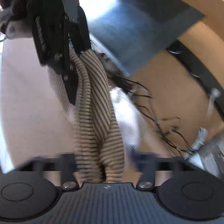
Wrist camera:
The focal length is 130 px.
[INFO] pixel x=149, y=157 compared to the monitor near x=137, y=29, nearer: Pixel x=149, y=157
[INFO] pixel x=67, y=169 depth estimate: 7 cm
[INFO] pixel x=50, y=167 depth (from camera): 7 cm
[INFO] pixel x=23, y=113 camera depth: 16 cm
